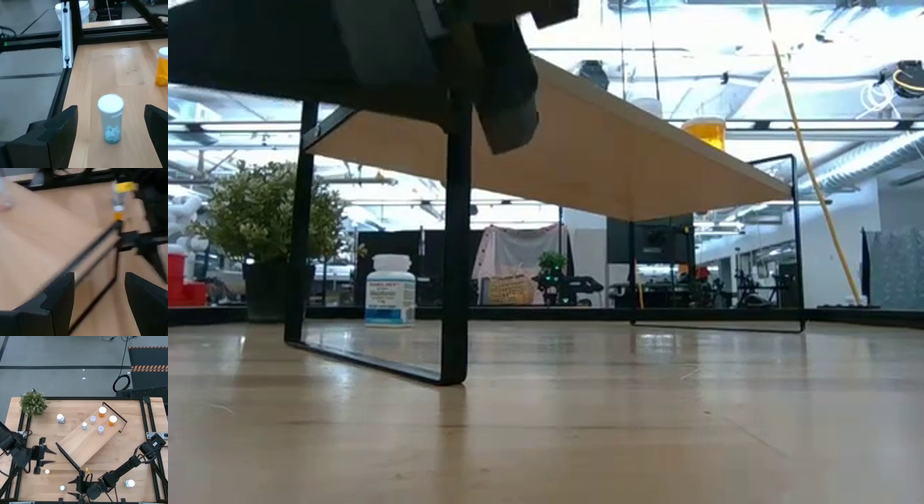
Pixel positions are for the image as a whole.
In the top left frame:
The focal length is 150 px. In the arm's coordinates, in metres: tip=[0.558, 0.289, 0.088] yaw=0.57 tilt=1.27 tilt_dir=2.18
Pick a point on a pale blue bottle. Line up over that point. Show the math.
Pale blue bottle: pixel (110, 118)
Where the gripper would land: (116, 166)
Error right in the image ≈ -0.001 m
Error up in the image ≈ 0.024 m
Image right, in the arm's axes = (cos(yaw), sin(yaw)) = (cos(0.57), sin(0.57)) = (0.842, 0.540)
Image up, in the arm's axes = (-sin(yaw), cos(yaw)) = (-0.540, 0.842)
Move = error right * image right + error up * image up = -0.001 * (0.842, 0.540) + 0.024 * (-0.540, 0.842) = (-0.014, 0.020) m
Target = tip + move = (0.558, 0.289) + (-0.014, 0.020) = (0.544, 0.309) m
Length of the move = sqrt((-0.014)^2 + 0.020^2) = 0.024 m
Lined up before the move (within 0.02 m)? 0.024 >= 0.02, so no
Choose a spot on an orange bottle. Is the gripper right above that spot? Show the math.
Orange bottle: pixel (165, 65)
Where the gripper would land: (116, 166)
Error right in the image ≈ 0.090 m
Error up in the image ≈ 0.124 m
Image right, in the arm's axes = (cos(yaw), sin(yaw)) = (cos(0.57), sin(0.57)) = (0.842, 0.540)
Image up, in the arm's axes = (-sin(yaw), cos(yaw)) = (-0.540, 0.842)
Move = error right * image right + error up * image up = 0.090 * (0.842, 0.540) + 0.124 * (-0.540, 0.842) = (0.009, 0.153) m
Target = tip + move = (0.558, 0.289) + (0.009, 0.153) = (0.567, 0.442) m
Length of the move = sqrt(0.009^2 + 0.153^2) = 0.153 m
Lined up (within 0.02 m)? 0.153 >= 0.02, so no
